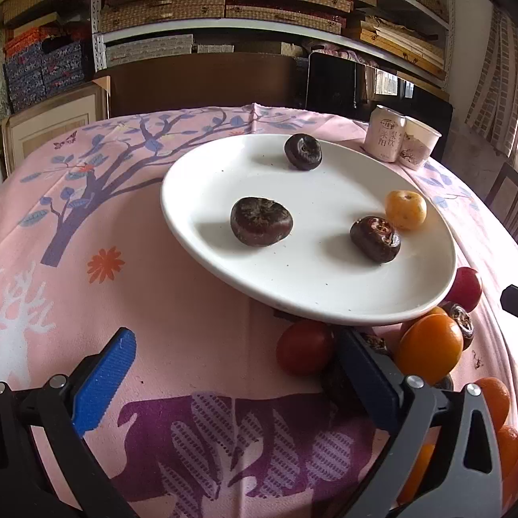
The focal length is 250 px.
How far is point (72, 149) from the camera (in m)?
0.334
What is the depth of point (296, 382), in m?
0.118
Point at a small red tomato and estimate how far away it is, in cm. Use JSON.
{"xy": [305, 348], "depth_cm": 10.8}
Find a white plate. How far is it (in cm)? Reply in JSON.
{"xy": [314, 274], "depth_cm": 15.7}
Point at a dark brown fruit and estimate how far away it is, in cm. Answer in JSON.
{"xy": [261, 222], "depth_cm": 15.5}
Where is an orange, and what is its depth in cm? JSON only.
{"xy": [429, 349], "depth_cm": 7.9}
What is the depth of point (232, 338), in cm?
13.5
